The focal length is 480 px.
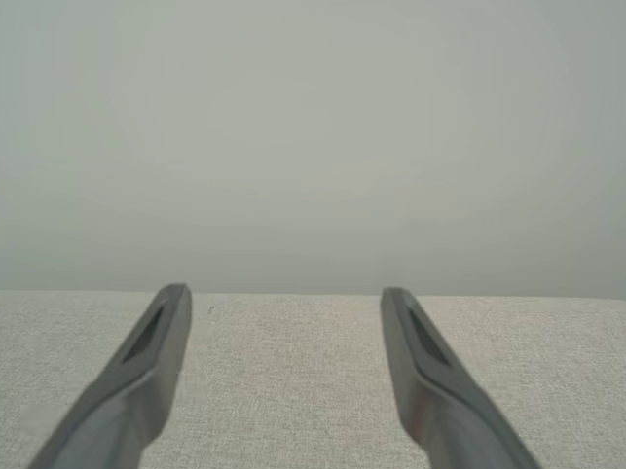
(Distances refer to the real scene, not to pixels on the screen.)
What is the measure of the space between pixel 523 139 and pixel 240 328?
0.385 m

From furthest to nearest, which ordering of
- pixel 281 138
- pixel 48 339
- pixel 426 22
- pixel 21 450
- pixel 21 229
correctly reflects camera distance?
pixel 21 229
pixel 281 138
pixel 426 22
pixel 48 339
pixel 21 450

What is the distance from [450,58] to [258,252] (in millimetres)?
346

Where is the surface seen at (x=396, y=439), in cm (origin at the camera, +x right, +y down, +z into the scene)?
(5.3, 13.2, 30.7)

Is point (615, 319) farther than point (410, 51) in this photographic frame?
No

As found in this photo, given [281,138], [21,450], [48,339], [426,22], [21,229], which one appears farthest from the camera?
[21,229]

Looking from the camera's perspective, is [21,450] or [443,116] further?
[443,116]

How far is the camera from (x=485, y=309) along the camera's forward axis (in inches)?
17.97

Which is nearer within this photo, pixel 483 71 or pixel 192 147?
pixel 483 71

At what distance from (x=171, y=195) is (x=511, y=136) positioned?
0.436 metres

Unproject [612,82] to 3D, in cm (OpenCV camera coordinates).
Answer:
(31.0, -15.8, 52.7)

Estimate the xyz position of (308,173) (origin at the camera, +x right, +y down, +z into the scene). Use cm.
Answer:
(-0.7, -7.7, 62.0)

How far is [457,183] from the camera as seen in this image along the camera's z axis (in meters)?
0.603

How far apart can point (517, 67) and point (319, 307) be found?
33.1cm

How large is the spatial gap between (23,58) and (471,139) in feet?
1.865

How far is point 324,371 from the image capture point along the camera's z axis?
366 millimetres

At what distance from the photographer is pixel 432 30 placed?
524 mm

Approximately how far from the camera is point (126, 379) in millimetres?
79

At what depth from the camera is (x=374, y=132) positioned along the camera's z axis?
1.917 ft

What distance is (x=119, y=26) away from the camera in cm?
56.0

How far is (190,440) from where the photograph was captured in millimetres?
303

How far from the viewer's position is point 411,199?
2.033ft

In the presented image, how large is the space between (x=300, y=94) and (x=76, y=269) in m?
0.471
